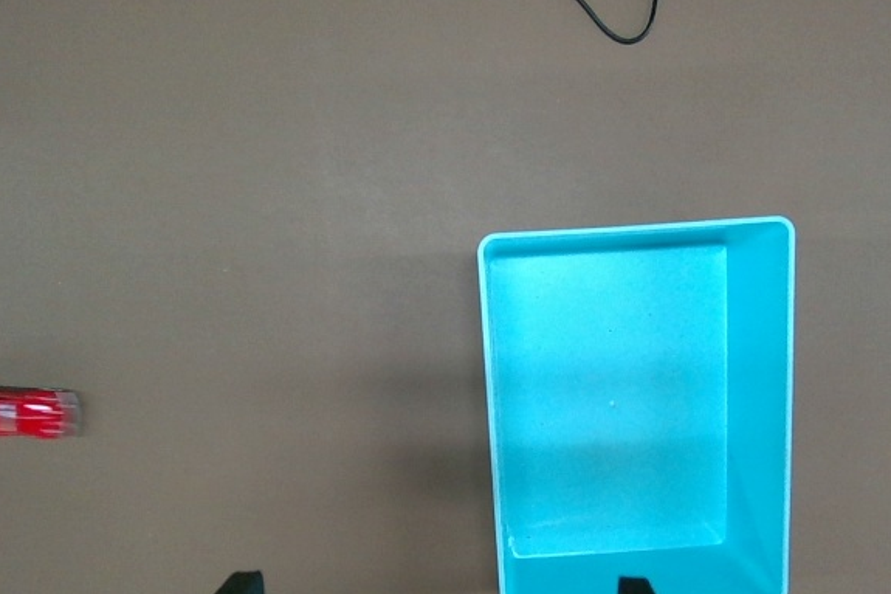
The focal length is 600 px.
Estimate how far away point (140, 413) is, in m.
0.56
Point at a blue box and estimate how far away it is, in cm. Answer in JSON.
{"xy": [639, 340], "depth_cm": 56.0}
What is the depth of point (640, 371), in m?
0.56
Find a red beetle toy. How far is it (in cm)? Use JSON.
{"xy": [39, 413], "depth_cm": 53.0}
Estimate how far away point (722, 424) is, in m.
0.57
